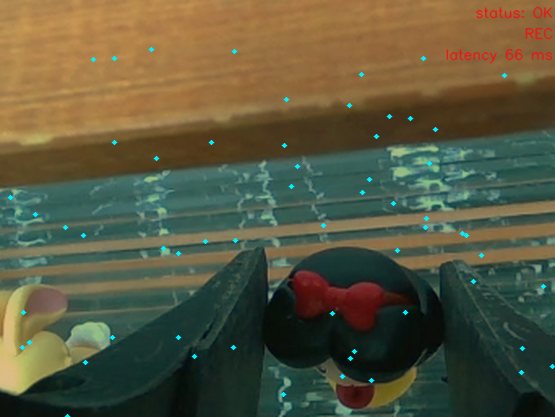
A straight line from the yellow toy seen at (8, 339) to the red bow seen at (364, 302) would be 8.5 cm long.
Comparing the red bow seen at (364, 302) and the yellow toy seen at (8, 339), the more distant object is the yellow toy.
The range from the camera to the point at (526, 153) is 34.3 cm.
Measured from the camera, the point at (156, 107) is 4.9 cm away.
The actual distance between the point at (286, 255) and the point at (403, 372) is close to 23.6 cm.
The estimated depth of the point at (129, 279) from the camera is 38.8 cm.
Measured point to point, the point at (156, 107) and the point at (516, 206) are 31.6 cm apart.
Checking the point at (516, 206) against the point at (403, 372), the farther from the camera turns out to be the point at (516, 206).
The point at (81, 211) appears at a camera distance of 41.9 cm.
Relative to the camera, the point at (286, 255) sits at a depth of 36.5 cm.
